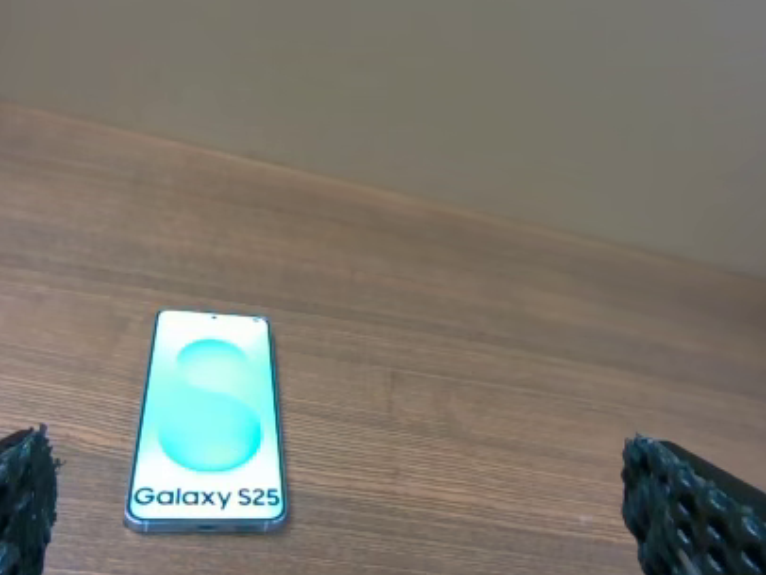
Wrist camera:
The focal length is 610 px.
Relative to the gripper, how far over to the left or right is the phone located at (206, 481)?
6.5cm to the left, roughly.
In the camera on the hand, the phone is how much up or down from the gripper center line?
14.3cm down relative to the gripper axis.
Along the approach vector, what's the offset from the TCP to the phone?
Around 13.1cm to go.
